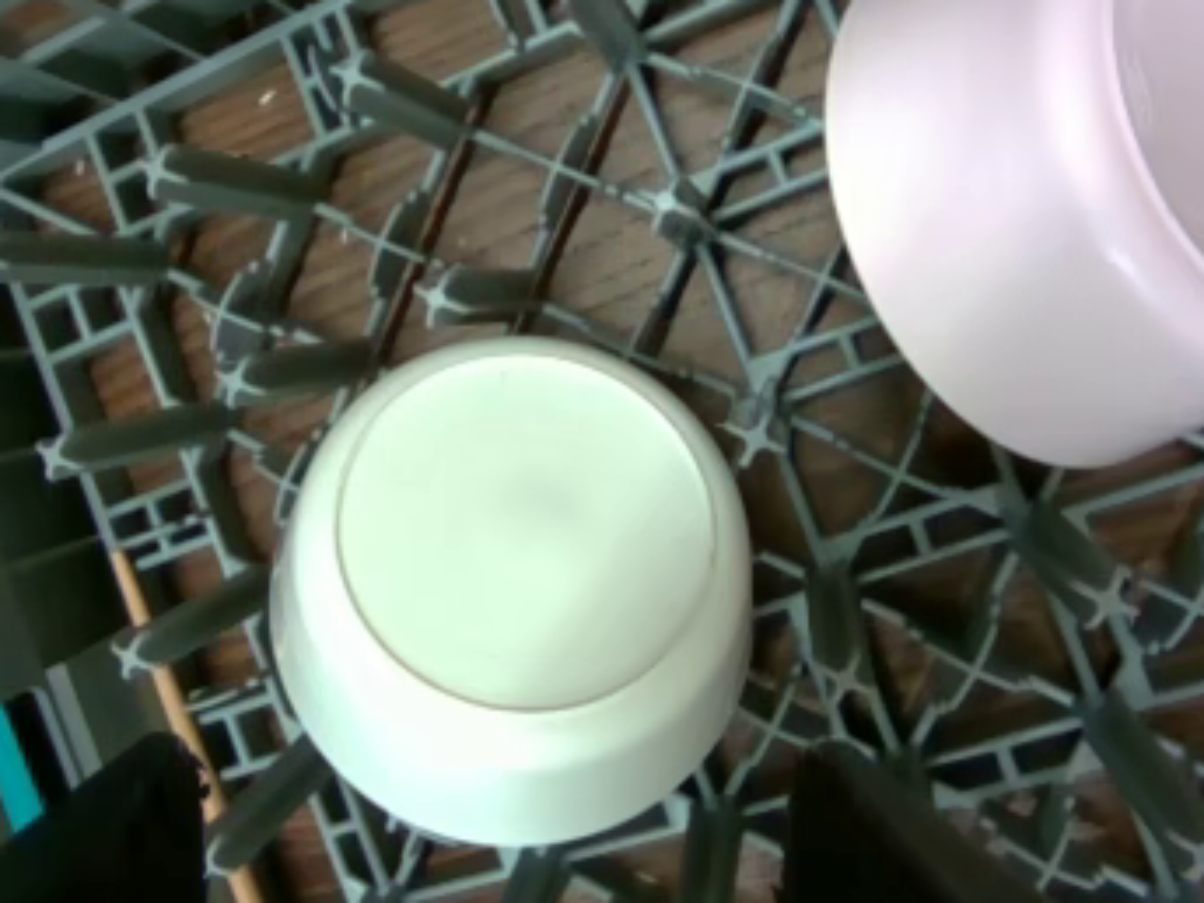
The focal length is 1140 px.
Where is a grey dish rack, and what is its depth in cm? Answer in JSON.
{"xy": [467, 176], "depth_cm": 33.5}
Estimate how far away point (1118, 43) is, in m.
0.185
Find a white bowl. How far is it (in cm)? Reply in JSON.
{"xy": [512, 568], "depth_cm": 23.7}
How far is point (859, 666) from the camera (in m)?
0.257
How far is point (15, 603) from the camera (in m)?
0.317
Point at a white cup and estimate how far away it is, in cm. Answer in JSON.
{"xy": [1118, 148], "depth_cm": 18.2}
